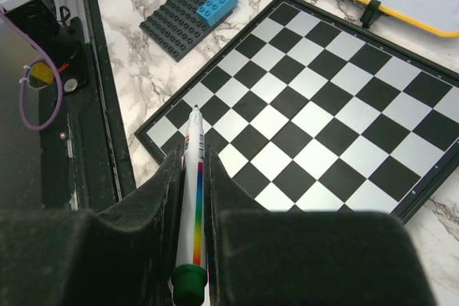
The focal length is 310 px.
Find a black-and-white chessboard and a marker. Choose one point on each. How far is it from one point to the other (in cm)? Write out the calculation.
Black-and-white chessboard: at (328, 118), depth ≈ 36.6 cm
Marker: at (188, 276), depth ≈ 8.5 cm
Gap across the image ≈ 15.3 cm
Depth gap = 36.6 - 8.5 = 28.1 cm
Distance = √(gap across the image² + depth gap²) = √(15.3² + 28.1²) = 32.0 cm
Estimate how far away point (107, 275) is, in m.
0.042
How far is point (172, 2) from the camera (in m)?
0.573
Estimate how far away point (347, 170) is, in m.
0.333
